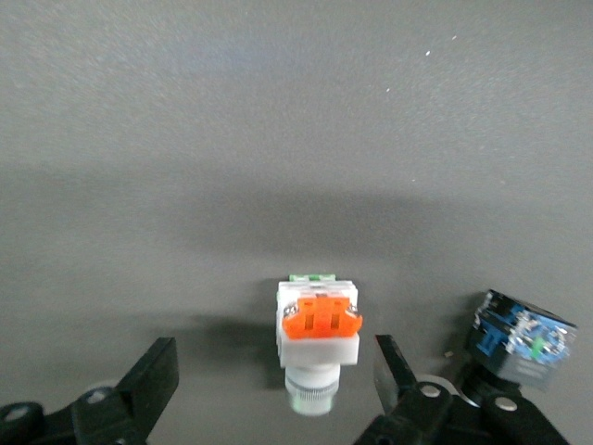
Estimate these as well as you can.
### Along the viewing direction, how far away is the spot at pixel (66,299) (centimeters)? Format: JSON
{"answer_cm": 17.1}

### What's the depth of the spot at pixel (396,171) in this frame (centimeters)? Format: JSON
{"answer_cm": 17.9}

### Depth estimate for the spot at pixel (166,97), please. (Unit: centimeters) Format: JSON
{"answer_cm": 15.6}

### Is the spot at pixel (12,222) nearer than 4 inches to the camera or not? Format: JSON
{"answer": false}

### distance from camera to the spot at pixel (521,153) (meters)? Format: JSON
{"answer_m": 0.186}

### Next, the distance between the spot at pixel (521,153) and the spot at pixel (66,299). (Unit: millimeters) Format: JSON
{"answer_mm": 240}

